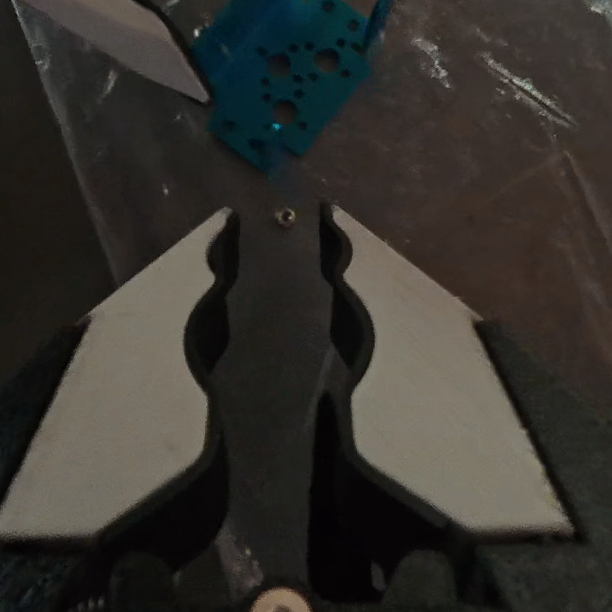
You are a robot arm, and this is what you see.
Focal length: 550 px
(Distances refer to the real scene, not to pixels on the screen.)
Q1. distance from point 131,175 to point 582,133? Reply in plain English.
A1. They're about 13.7 centimetres apart.

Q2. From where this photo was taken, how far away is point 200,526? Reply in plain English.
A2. Around 7.5 centimetres.

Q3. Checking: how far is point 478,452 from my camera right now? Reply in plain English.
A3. Its depth is about 7.4 centimetres.

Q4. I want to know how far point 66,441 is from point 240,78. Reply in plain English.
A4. Just about 12.5 centimetres.

